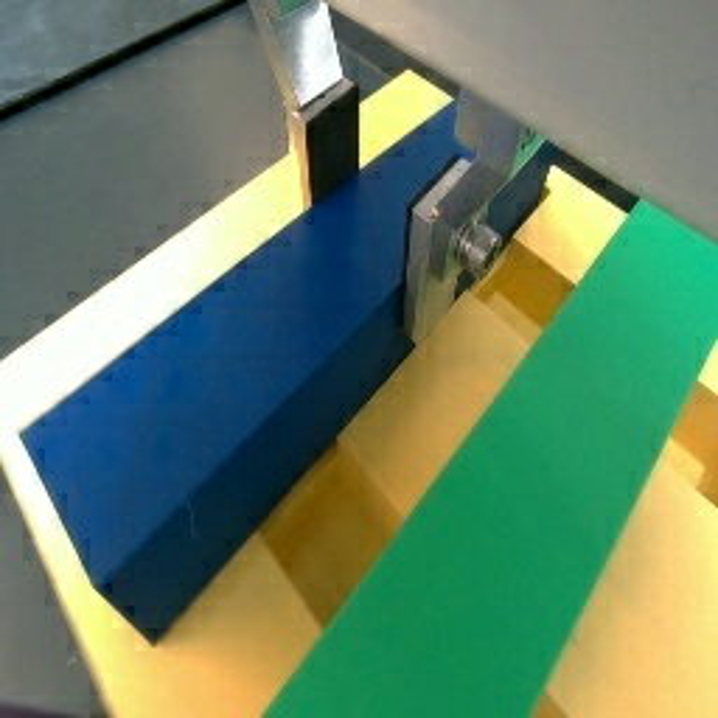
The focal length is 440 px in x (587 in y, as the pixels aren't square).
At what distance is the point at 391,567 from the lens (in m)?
0.097

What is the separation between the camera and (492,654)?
3.51 inches

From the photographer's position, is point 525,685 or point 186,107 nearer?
point 525,685

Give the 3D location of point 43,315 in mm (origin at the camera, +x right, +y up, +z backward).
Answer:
(-163, 17, -230)

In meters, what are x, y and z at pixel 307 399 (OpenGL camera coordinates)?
(-0.011, -0.008, -0.113)

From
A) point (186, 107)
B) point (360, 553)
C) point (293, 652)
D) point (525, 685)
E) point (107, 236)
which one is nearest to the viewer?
point (525, 685)

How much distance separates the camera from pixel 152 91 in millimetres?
329

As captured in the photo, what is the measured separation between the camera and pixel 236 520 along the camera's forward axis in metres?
0.114

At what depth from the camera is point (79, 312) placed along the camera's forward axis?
16.2 centimetres

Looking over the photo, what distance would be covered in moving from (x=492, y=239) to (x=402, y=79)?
0.156 metres

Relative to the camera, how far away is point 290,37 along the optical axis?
11.6 cm

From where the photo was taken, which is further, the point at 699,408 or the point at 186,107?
the point at 186,107

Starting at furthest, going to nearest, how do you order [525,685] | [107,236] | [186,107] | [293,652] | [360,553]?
[186,107] → [107,236] → [360,553] → [293,652] → [525,685]

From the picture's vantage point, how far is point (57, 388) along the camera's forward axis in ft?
0.481

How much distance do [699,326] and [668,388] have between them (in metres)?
0.023

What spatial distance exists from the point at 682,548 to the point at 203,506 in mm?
133

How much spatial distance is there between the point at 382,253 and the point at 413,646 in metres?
0.079

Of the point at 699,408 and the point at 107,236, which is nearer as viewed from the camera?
the point at 699,408

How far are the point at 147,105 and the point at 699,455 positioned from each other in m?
0.363

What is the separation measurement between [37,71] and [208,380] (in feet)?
1.075

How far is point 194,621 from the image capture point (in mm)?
115

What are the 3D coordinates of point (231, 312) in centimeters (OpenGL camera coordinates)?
(-3.2, 0.9, -11.9)

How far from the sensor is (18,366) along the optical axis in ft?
0.494
